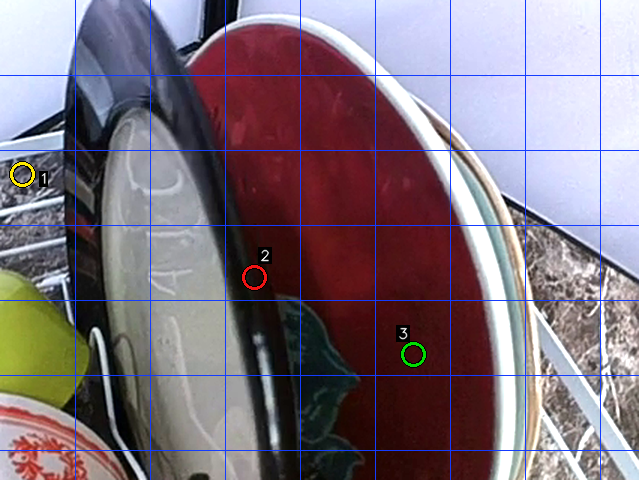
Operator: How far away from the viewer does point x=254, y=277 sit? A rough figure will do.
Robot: 0.07 metres.
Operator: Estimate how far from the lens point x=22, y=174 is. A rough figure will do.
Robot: 0.35 metres.
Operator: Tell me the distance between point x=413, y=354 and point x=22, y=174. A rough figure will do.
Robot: 0.35 metres.
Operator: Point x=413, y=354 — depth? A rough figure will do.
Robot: 0.12 metres.
